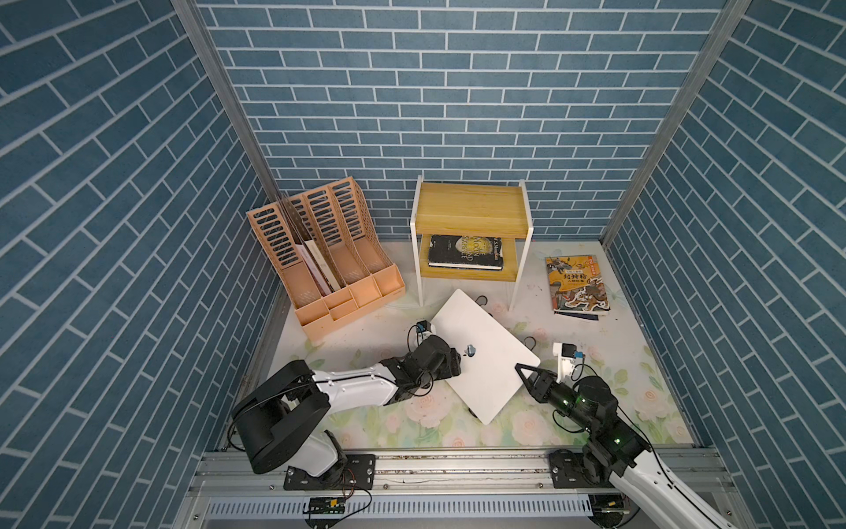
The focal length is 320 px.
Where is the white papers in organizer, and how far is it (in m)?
(325, 280), 0.929 m
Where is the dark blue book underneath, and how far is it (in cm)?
(579, 315), 101.4 cm
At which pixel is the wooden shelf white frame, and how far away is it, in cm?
(502, 211), 84.2 cm
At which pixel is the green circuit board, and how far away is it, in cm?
(313, 506), 73.1 cm
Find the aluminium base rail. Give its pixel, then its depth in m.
(425, 473), 0.764 m
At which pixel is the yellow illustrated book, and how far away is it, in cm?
(576, 283), 108.5 cm
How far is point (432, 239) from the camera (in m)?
0.983
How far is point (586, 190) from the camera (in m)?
1.095
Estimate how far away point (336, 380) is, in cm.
51.0
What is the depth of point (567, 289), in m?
1.077
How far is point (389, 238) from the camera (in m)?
1.263
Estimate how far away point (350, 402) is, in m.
0.527
